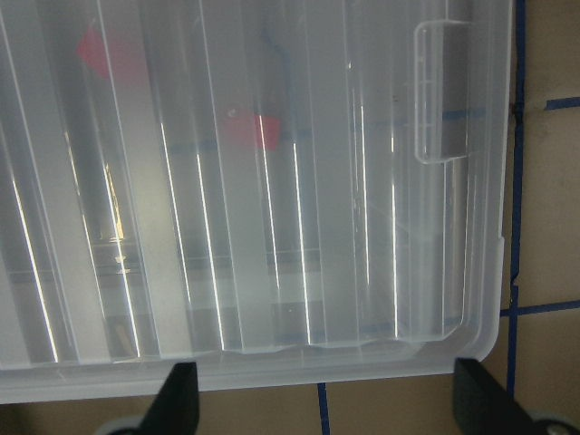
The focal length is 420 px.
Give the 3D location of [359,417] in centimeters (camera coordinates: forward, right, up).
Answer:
(53.1, 8.1, -25.8)

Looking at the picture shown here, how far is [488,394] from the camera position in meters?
0.120

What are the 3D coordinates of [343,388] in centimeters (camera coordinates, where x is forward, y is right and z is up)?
(52.2, 5.9, -21.7)

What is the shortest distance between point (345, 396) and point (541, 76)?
42.9 cm

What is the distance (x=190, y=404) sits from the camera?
0.443 ft

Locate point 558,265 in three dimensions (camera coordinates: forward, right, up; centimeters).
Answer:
(48.9, 30.8, -5.9)

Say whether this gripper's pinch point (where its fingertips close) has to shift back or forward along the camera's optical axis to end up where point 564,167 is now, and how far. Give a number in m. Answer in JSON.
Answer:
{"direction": "forward", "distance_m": 0.301}

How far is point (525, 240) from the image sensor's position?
480 millimetres

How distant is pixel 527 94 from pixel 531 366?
0.331 meters

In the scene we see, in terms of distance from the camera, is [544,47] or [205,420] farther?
[205,420]

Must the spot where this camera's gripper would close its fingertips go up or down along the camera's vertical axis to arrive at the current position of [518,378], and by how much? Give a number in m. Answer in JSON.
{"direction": "down", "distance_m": 0.147}

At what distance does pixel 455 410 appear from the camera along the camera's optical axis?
0.477 ft

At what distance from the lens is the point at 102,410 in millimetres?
524

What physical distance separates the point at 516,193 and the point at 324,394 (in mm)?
330

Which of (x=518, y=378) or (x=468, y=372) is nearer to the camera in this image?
(x=468, y=372)

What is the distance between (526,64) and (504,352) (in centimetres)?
33.6

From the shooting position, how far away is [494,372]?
0.523 metres

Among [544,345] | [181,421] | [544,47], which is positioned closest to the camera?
[181,421]

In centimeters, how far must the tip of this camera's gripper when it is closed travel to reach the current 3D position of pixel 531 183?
40.6

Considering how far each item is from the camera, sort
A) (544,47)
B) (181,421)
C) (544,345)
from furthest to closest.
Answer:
1. (544,345)
2. (544,47)
3. (181,421)

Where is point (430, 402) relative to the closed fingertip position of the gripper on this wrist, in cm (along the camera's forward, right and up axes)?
(37.1, 16.1, -17.9)

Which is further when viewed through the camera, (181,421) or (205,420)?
(205,420)

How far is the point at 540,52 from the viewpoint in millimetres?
430

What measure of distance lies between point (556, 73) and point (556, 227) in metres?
0.169

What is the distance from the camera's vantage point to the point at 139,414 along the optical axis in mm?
524

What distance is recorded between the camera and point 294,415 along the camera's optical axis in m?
0.527

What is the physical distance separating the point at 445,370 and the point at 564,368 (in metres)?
0.330
